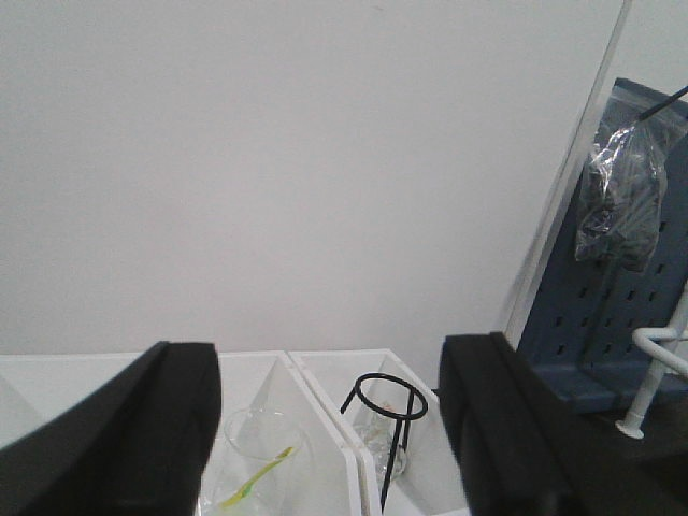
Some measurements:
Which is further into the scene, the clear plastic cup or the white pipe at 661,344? The white pipe.
